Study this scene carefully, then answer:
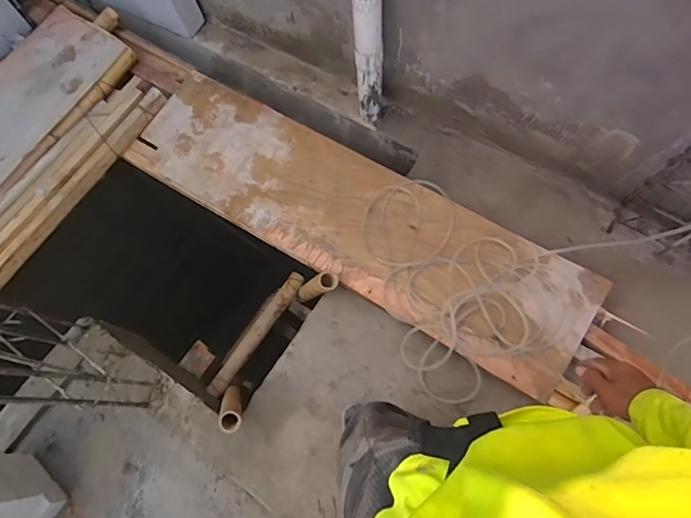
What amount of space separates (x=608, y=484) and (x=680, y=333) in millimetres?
1412

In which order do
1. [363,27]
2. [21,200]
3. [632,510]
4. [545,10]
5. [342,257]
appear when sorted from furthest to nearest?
[21,200] → [342,257] → [363,27] → [545,10] → [632,510]

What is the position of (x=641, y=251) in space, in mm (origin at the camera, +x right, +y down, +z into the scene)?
(884, -22, 1409)

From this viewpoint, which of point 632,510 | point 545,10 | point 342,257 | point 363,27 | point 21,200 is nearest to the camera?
point 632,510

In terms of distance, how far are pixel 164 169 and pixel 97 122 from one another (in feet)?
0.987

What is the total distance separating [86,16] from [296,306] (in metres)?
1.451

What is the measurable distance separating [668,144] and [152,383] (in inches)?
60.38

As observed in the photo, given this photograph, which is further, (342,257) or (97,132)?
(97,132)

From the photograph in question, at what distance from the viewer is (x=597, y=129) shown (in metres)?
1.231

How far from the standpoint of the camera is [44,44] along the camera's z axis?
1729 millimetres

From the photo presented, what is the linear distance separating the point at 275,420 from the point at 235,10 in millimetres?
1446

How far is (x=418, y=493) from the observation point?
468 millimetres

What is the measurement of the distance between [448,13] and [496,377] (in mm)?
954

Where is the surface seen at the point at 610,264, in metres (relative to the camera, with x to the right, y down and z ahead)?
(0.815, 0.016, 1.449)

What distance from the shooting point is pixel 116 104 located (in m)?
1.665

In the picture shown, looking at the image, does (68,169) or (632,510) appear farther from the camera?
(68,169)

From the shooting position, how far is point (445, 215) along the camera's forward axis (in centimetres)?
139.9

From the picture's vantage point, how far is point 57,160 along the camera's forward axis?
5.406ft

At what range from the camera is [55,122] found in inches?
65.37

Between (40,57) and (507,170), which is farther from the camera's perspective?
(40,57)

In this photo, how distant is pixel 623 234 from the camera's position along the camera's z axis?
55.05 inches

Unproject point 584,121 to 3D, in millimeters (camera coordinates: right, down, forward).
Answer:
(624, -359, 1231)

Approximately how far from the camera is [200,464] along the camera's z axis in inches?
53.96
